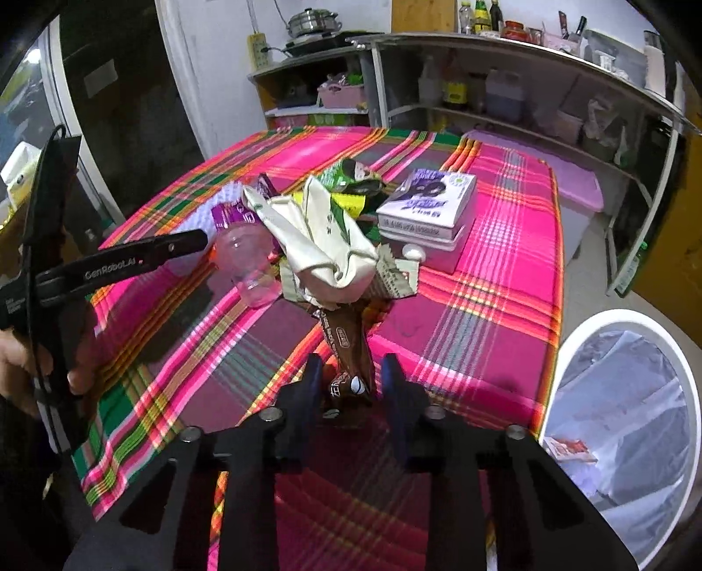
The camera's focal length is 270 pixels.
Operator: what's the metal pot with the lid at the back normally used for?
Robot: it's normally used for cooking food.
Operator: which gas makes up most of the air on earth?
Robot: nitrogen
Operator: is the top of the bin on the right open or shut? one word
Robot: open
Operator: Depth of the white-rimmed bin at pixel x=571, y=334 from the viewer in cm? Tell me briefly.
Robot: It's about 14.0 centimetres away.
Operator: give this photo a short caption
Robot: gripper over a table of litter
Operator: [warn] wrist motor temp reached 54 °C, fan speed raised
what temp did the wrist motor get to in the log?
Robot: the wrist motor got to 54 °C.
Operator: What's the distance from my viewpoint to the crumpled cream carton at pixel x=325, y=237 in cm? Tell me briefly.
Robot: Somewhere near 13.2 centimetres.
